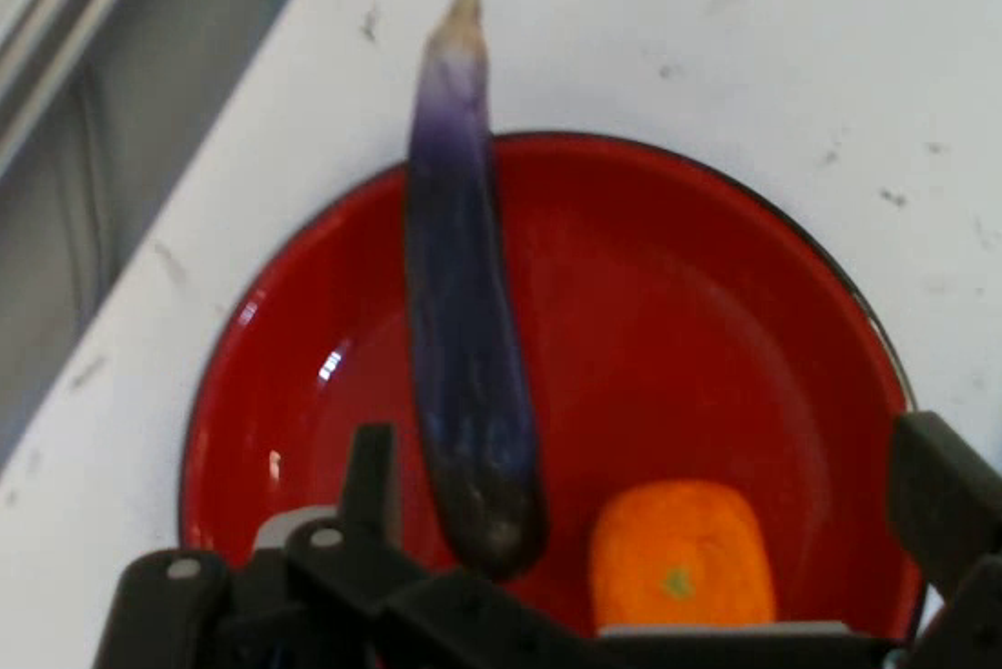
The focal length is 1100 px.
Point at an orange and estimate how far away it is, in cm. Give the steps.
Pixel: (680, 556)
Endpoints: (588, 554), (767, 552)
Apparent size = sqrt((767 - 588)**2 + (554 - 552)**2) = 179 px
Actual size ~ 5.3 cm
Distance = focal length * actual size / apparent size = 1100 * 5.3 / 179 = 32.6 cm
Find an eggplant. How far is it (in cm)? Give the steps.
Pixel: (469, 316)
Endpoints: (406, 291), (508, 278)
Apparent size = sqrt((508 - 406)**2 + (291 - 278)**2) = 103 px
Actual size ~ 3.4 cm
Distance = focal length * actual size / apparent size = 1100 * 3.4 / 103 = 36.3 cm
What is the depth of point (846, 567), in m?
0.354
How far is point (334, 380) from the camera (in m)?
0.413
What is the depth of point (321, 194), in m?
0.445
